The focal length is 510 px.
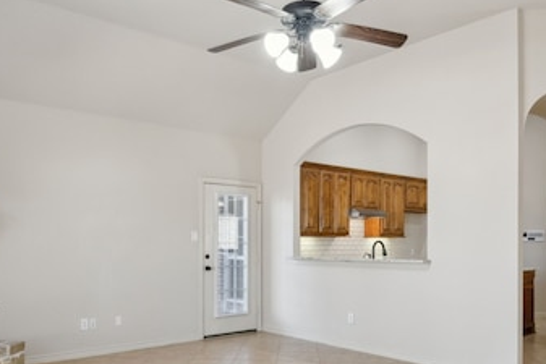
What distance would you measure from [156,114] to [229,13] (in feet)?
5.96

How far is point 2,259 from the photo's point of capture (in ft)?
16.1

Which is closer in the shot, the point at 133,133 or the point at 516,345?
the point at 516,345

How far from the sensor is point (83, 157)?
5.67m

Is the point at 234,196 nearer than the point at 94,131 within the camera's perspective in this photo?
No

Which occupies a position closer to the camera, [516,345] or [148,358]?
[516,345]

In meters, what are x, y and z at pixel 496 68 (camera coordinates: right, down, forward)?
(2.00, -1.00, 4.94)

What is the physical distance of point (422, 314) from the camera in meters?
5.26

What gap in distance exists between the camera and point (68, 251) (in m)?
5.41

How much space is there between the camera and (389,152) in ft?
29.9

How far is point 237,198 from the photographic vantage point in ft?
23.2

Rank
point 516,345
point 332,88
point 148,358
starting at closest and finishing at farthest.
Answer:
point 516,345 → point 148,358 → point 332,88

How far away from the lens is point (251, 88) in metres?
6.47

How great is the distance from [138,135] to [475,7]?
3760 millimetres

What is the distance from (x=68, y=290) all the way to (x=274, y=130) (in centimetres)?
346

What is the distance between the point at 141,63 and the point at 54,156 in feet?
4.44

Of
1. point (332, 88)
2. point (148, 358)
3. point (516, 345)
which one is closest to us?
point (516, 345)

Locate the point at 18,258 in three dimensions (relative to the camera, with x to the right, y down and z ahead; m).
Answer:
(-2.60, 0.78, 5.03)

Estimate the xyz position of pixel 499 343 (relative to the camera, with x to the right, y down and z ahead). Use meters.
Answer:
(2.05, 1.48, 4.65)

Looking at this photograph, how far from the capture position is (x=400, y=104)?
18.6ft

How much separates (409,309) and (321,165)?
2.95 m

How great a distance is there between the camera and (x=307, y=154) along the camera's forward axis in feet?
22.4

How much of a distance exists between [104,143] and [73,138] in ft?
1.20
